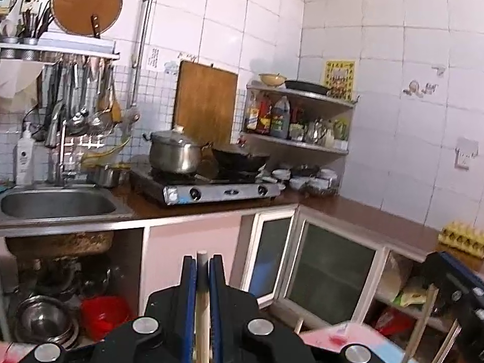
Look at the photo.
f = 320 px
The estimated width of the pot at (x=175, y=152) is 0.24 m.
